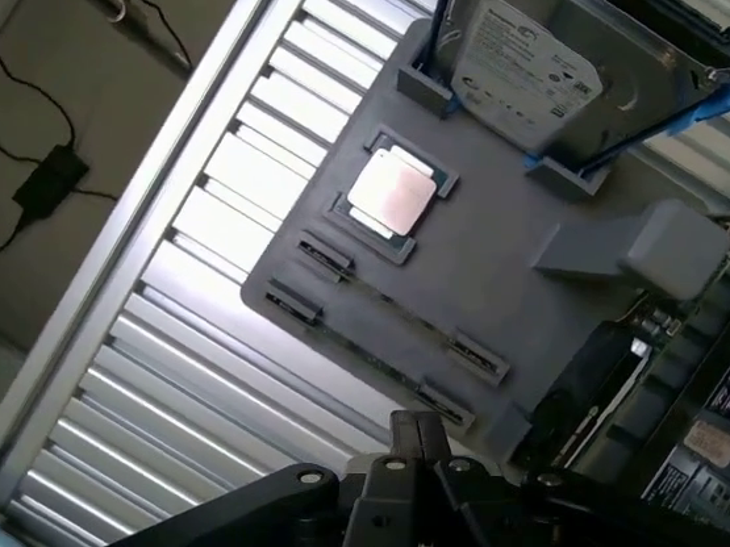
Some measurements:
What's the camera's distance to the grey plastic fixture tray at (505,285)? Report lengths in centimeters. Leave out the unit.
31.4
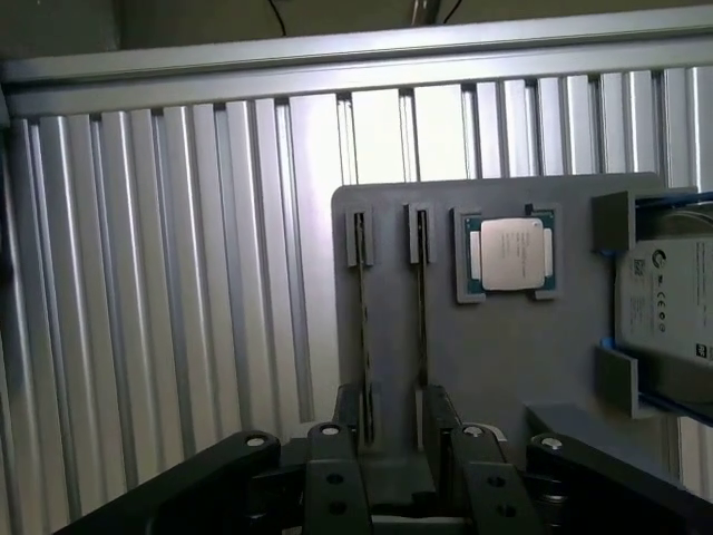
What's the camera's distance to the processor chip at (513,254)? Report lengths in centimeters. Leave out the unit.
25.9
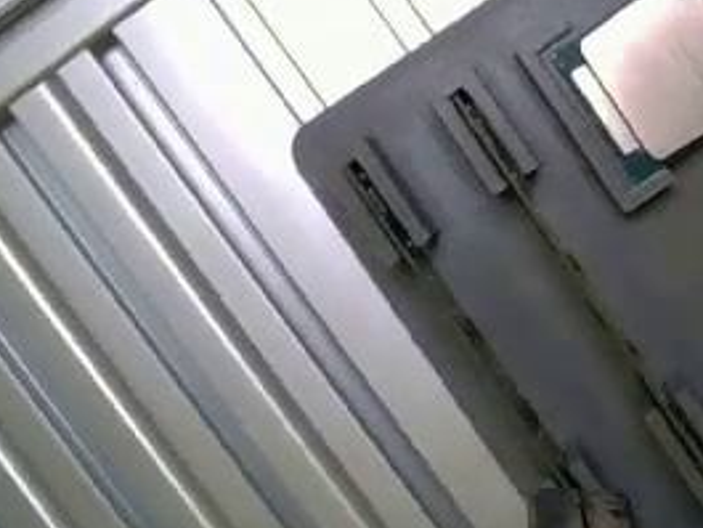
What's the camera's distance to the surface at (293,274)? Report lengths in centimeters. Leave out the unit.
32.7
